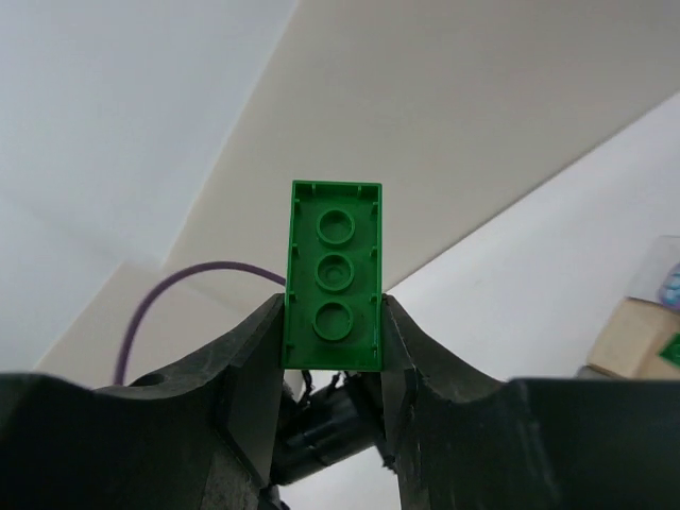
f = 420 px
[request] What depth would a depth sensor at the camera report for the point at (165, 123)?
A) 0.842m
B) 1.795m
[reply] A
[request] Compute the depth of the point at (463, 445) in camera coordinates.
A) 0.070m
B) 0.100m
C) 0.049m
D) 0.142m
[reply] C
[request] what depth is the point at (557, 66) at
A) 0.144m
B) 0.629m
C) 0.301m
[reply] B
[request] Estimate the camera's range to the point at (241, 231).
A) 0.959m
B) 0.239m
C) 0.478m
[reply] A
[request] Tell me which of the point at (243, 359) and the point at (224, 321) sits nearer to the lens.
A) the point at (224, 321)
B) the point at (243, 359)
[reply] B
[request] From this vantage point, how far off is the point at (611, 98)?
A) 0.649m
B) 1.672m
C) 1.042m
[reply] A
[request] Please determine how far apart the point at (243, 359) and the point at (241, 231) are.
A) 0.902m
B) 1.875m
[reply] A
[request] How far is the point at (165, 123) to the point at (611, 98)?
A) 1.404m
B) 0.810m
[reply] B
